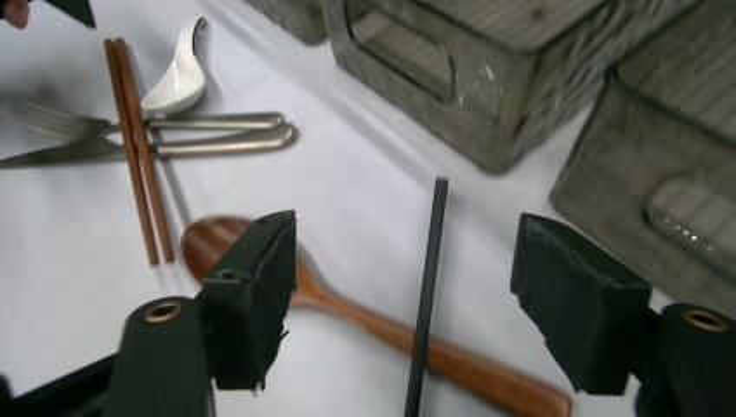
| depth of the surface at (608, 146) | 13.6 cm |
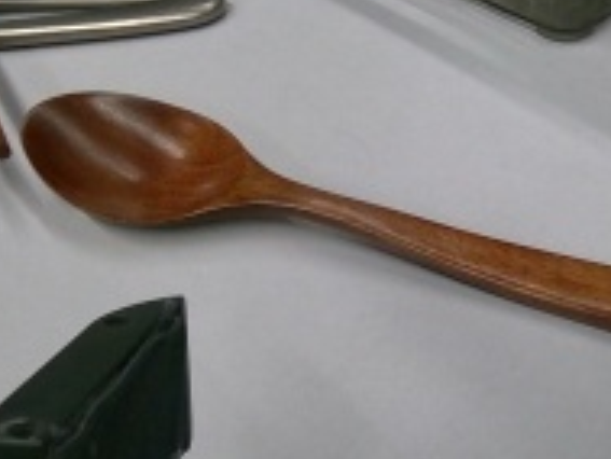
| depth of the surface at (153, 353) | 8.1 cm |
